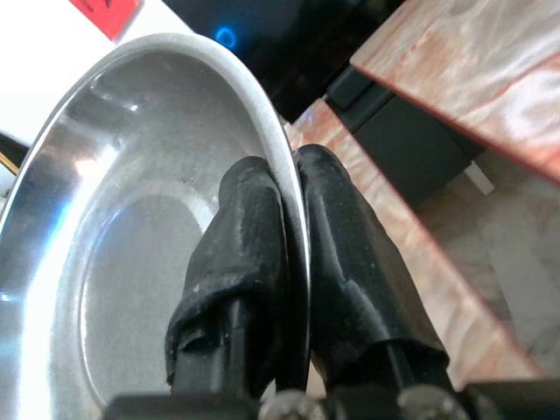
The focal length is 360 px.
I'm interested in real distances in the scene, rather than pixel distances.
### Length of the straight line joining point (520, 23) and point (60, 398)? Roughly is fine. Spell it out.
four hundred twenty-seven millimetres

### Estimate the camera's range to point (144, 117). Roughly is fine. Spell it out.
one hundred sixty millimetres

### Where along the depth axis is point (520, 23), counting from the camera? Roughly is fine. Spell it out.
three hundred twelve millimetres

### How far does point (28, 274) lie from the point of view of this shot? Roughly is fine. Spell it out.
one hundred seventy-nine millimetres

